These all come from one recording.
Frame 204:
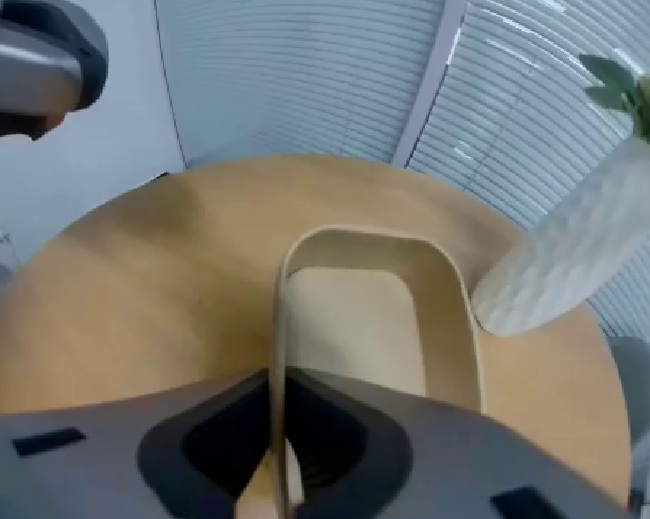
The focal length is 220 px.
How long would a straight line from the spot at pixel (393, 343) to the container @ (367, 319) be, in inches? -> 1.0 in
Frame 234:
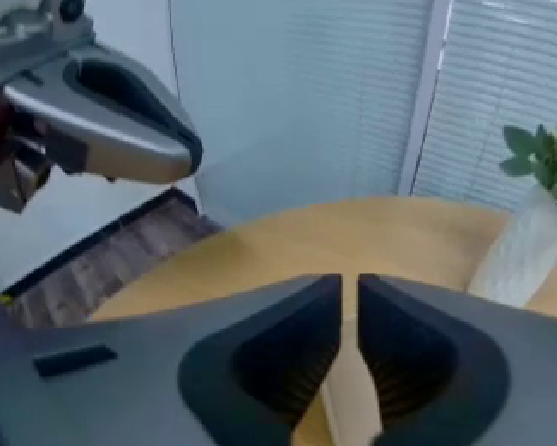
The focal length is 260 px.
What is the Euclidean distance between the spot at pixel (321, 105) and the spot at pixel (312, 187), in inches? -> 11.7 in
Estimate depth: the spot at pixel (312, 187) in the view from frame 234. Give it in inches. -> 34.5 in
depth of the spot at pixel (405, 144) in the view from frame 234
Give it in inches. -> 23.1 in
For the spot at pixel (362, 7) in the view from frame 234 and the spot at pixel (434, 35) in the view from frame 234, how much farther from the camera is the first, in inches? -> 2.4 in
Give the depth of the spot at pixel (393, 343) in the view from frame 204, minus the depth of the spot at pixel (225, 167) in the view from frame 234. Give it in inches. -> -39.2 in
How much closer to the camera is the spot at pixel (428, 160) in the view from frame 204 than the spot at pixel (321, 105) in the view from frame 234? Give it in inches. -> 6.7 in
